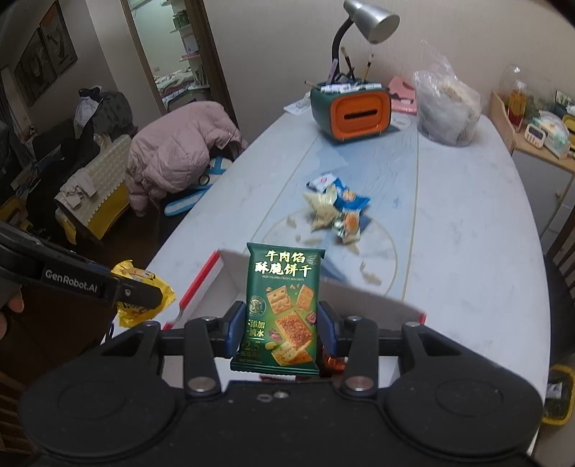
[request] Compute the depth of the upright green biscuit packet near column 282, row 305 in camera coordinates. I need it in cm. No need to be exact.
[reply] 14 cm
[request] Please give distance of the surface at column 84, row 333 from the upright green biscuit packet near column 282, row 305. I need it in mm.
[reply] 1662 mm
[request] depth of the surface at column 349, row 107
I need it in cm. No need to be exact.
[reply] 60 cm
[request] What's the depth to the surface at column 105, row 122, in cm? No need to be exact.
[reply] 146 cm
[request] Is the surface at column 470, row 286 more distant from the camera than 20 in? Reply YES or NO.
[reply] NO
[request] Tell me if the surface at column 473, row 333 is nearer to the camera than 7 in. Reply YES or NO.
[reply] NO
